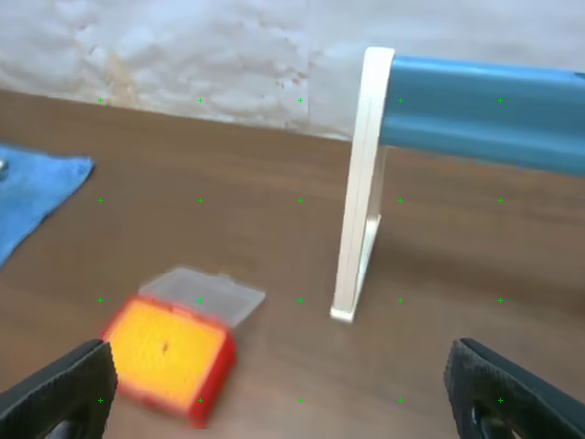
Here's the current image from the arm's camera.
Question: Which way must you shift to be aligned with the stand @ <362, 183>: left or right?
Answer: Right

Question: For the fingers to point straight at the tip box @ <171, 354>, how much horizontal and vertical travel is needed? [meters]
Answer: Left: 0.107 metres / down: 0.218 metres

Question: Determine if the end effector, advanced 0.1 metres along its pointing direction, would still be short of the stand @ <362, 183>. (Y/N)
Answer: Y

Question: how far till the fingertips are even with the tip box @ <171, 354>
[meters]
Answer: 0.200 metres

